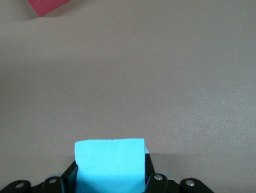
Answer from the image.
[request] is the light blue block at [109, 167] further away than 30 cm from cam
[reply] No
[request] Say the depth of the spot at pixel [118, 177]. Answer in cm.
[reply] 12.0 cm
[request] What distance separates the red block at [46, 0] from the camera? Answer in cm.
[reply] 25.7 cm
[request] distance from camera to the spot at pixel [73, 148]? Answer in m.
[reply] 0.197 m
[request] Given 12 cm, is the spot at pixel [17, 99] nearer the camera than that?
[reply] No
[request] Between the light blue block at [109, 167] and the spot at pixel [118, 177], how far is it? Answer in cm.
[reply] 1.0 cm
